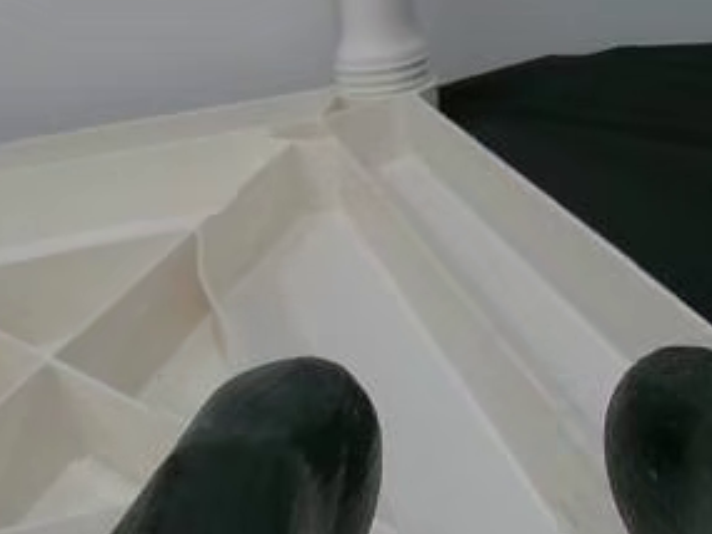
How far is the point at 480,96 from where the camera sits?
547 mm

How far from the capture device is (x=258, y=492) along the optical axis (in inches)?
2.78

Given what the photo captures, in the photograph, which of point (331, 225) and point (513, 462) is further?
point (331, 225)

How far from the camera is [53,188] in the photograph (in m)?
0.459

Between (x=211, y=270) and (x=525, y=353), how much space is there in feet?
0.404

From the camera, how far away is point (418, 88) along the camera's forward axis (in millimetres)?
530

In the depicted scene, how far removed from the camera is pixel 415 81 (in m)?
0.532

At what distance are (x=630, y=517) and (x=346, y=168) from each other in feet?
1.191

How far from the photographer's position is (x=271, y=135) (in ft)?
1.607

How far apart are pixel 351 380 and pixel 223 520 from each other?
31mm

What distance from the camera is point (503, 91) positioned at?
548 millimetres

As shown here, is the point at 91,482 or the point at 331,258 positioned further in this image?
the point at 331,258

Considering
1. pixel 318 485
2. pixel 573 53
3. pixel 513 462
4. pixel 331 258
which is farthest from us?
pixel 573 53

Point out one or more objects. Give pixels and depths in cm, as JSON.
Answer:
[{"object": "ribbed underside", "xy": [21, 358], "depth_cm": 29.4}]

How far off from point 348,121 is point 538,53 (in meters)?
0.133

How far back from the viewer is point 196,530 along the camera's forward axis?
2.61 inches

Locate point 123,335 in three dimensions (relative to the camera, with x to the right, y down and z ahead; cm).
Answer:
(-7.2, 2.2, 31.6)

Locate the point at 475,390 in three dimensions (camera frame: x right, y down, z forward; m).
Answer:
(0.035, 0.036, 0.288)
